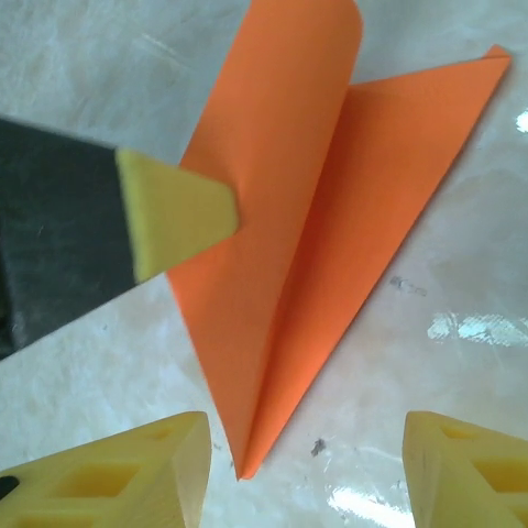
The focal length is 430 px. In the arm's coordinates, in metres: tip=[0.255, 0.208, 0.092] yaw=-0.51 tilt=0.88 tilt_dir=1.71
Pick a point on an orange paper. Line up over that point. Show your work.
Orange paper: at (378, 131)
Where the gripper would land: (440, 401)
Gap right in the picture ≈ -0.016 m
Gap up in the picture ≈ 0.111 m
Picture right, in the arm's axes = (cos(yaw), sin(yaw)) = (cos(-0.51), sin(-0.51)) = (0.873, -0.488)
Picture up, in the arm's axes = (-sin(yaw), cos(yaw)) = (0.488, 0.873)
Move = gap right * picture right + gap up * picture up = -0.016 * (0.873, -0.488) + 0.111 * (0.488, 0.873) = (0.040, 0.105) m
Target = tip + move = (0.255, 0.208) + (0.040, 0.105) = (0.295, 0.313) m
Length of the move = sqrt(0.040^2 + 0.105^2) = 0.112 m
Lined up already (within 0.02 m)? 0.112 >= 0.02, so no
